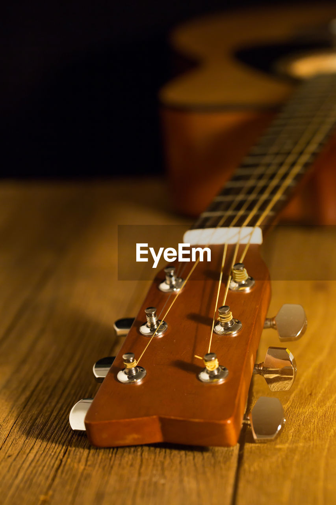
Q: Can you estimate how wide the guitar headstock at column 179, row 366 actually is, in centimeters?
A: 8.0 centimeters
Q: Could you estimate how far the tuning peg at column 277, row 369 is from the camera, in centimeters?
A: 40.9 centimeters
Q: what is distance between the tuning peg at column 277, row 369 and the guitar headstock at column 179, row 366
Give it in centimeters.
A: 4.8 centimeters
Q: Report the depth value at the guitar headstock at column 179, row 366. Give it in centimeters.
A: 39.9 centimeters
